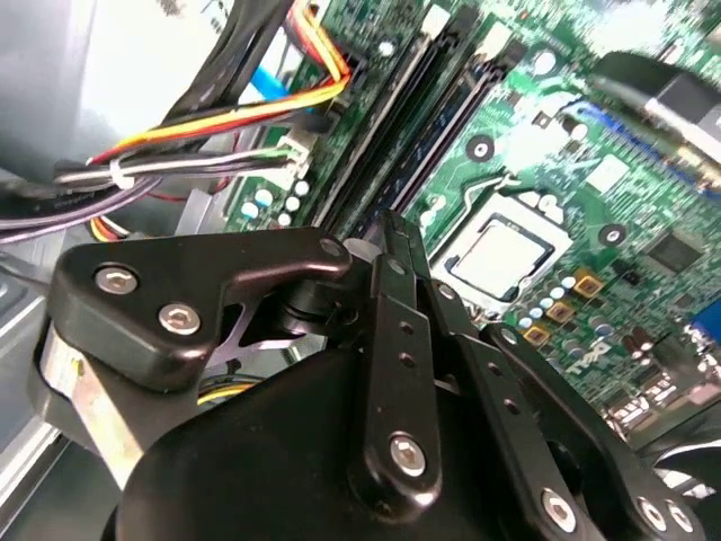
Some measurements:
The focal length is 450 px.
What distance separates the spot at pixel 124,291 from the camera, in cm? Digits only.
7.4
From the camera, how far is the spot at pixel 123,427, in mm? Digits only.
66
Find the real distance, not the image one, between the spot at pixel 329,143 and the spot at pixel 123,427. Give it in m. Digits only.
0.148
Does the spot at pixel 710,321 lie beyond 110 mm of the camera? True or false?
true
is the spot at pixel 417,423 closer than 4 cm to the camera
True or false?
false
